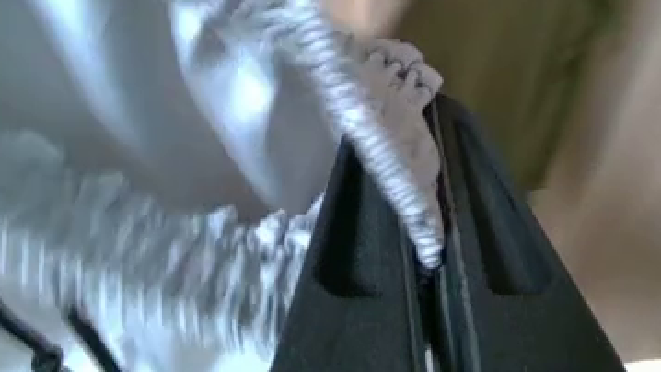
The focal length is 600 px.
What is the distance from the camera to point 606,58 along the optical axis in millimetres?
711

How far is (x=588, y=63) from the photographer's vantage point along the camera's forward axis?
2.406 ft

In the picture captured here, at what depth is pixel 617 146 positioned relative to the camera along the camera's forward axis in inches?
31.66

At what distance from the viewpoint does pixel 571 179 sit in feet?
2.93

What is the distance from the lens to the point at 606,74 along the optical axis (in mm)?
727

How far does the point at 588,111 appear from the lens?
2.586ft
